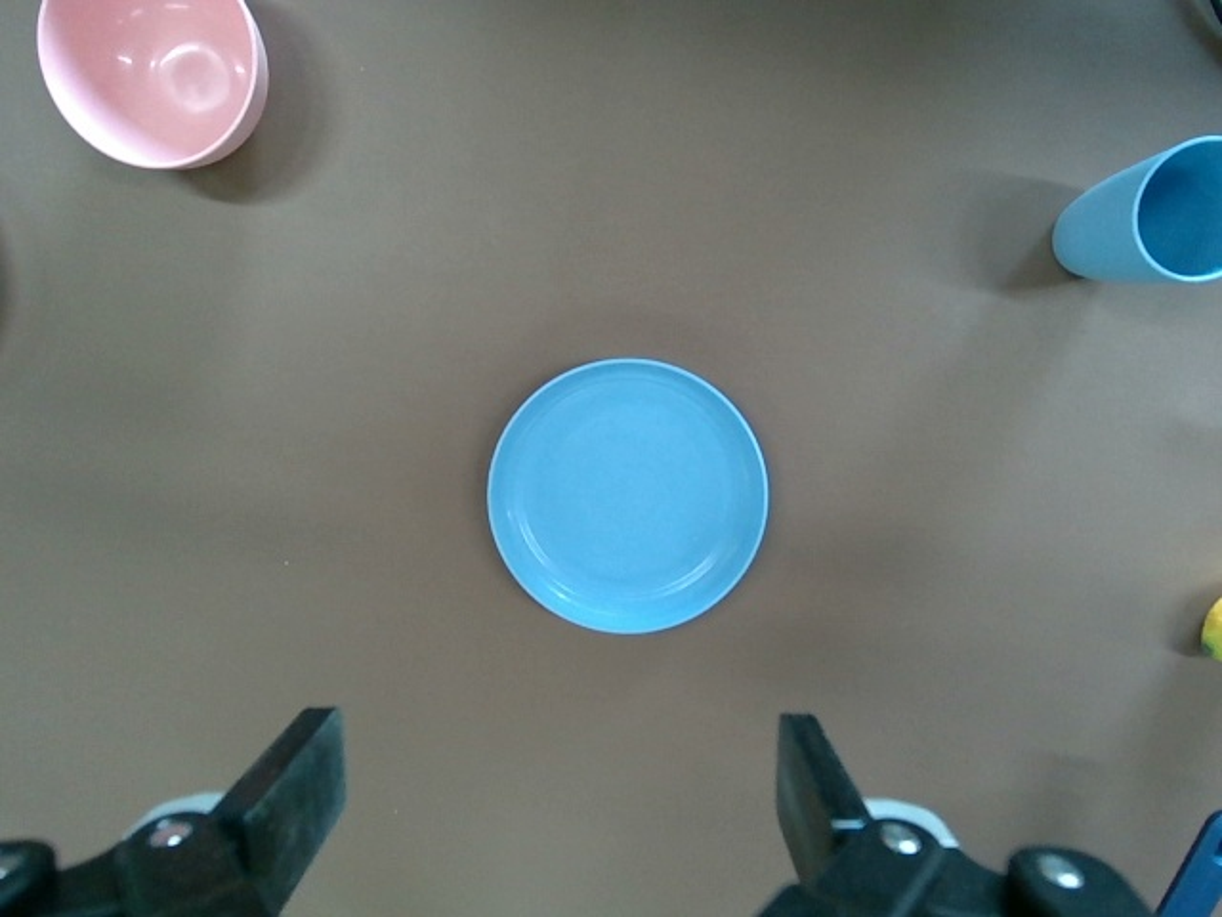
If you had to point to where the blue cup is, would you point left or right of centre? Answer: Right
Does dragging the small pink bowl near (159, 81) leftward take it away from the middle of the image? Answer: Yes
